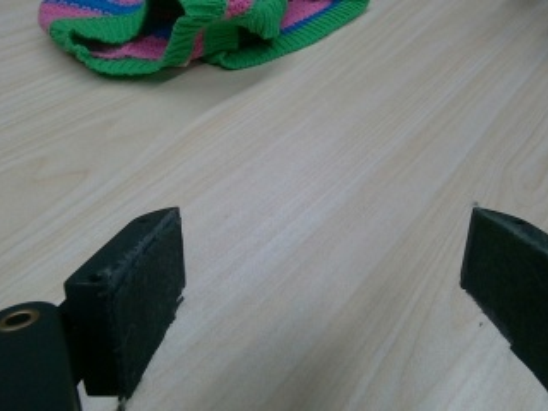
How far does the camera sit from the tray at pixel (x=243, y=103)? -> No tray visible.
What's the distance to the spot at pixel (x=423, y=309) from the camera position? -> Approx. 14.9 centimetres.
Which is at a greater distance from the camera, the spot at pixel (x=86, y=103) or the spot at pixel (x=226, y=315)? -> The spot at pixel (x=86, y=103).
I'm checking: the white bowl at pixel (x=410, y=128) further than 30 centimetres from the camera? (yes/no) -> Can't see any white bowl.
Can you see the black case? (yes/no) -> No.
